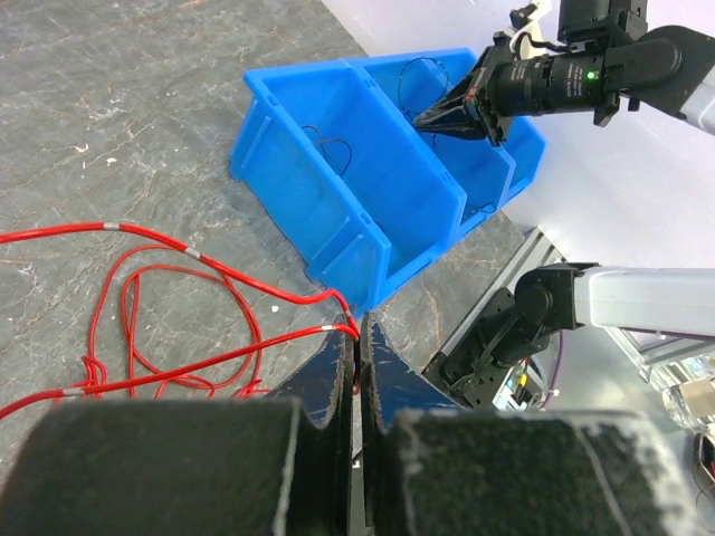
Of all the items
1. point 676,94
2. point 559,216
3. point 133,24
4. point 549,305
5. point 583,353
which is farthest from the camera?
point 559,216

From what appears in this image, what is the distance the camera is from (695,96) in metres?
0.344

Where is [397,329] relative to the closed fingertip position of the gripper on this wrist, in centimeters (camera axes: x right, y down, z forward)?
(3.9, 4.8, 33.8)

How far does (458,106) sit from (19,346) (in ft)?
1.495

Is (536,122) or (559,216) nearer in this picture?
(536,122)

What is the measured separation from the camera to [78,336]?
32.0 cm

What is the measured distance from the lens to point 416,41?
2.441 ft

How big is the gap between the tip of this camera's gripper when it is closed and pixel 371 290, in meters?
0.257

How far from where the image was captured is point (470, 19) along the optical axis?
68.2cm

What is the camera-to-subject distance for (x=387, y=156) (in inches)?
19.66

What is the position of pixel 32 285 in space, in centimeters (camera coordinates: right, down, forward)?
(-24.4, 1.2, 31.9)

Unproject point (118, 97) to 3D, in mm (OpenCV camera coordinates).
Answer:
(-247, -173, 437)

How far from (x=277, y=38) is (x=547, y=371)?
604 millimetres

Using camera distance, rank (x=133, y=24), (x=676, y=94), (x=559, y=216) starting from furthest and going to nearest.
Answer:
(x=559, y=216)
(x=133, y=24)
(x=676, y=94)

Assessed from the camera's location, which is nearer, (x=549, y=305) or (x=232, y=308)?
(x=232, y=308)

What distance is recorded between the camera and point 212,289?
39.4 centimetres

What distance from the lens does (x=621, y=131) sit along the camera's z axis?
2.082ft

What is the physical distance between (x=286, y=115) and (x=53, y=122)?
21.0 centimetres

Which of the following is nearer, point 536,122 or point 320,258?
point 320,258

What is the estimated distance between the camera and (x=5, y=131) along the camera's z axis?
14.24 inches

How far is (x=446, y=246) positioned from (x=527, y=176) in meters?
0.301

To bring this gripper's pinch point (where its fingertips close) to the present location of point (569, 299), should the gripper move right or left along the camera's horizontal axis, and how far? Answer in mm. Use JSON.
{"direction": "right", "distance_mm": 208}

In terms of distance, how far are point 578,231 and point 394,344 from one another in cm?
44.5

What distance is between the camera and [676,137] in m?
0.602

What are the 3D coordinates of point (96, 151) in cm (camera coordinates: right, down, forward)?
(-24.5, -10.8, 39.7)

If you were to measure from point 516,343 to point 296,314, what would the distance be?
24.8 cm

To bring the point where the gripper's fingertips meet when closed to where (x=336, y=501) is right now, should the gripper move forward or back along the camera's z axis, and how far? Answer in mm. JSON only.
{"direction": "back", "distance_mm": 87}
